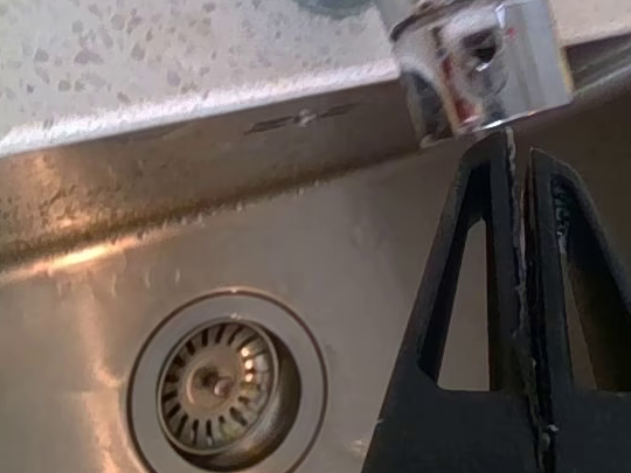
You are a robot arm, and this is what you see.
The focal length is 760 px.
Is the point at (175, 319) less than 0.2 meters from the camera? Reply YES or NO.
NO
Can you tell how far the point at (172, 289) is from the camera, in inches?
Looks like 17.3 inches.
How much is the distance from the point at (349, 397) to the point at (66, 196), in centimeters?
Estimated: 23.6 centimeters.
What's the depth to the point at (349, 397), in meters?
About 0.480 meters.
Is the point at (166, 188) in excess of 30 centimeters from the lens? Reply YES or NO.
YES
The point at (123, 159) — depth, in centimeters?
27.5 centimeters, roughly.
